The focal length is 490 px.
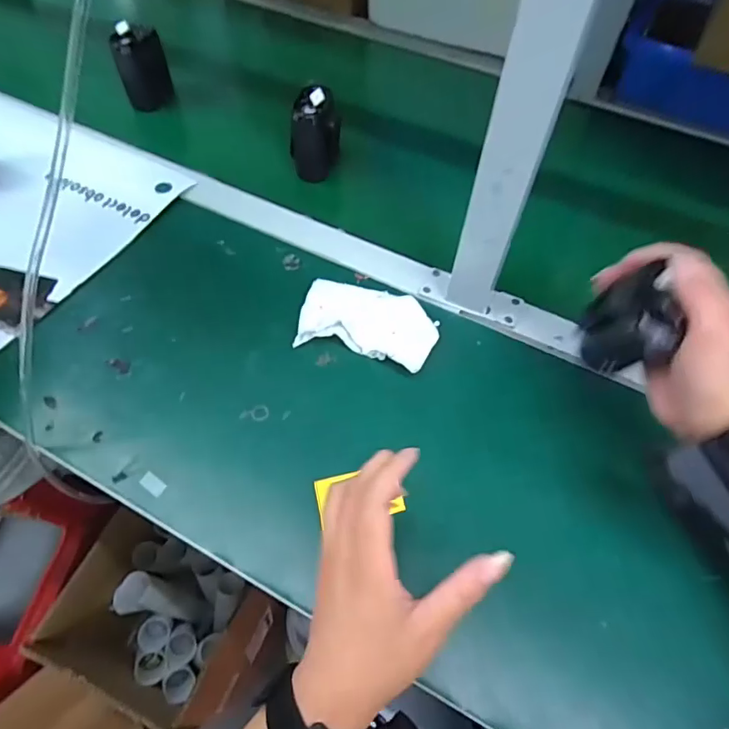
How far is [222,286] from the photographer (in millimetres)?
496

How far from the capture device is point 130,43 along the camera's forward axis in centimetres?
60.1

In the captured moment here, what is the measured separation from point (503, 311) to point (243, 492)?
29.2cm

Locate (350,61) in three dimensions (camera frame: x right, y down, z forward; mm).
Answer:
(-23, -507, 826)

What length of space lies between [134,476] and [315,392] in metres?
0.158

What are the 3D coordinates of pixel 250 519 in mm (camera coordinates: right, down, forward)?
(-84, 115, 367)

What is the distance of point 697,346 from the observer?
1.032 feet

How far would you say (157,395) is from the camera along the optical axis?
0.428 metres

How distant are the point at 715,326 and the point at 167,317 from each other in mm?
440

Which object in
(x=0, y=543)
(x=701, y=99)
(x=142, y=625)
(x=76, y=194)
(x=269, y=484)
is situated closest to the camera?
(x=269, y=484)

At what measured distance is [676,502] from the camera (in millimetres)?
318

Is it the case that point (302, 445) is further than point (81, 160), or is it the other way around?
point (81, 160)

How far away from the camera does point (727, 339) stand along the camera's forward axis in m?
0.304

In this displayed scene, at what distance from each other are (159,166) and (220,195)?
0.095 metres

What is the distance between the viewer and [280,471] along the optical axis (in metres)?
0.391

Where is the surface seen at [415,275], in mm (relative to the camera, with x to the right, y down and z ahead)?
(53, -92, 508)

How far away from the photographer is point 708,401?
0.320 m

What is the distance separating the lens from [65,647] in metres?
0.742

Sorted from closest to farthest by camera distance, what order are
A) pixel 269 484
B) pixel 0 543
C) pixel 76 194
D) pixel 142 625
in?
pixel 269 484 → pixel 76 194 → pixel 142 625 → pixel 0 543

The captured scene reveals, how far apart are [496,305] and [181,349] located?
0.995 feet

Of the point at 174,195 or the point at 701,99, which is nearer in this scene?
the point at 174,195

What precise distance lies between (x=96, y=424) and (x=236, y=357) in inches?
4.97

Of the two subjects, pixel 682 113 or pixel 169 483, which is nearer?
pixel 169 483
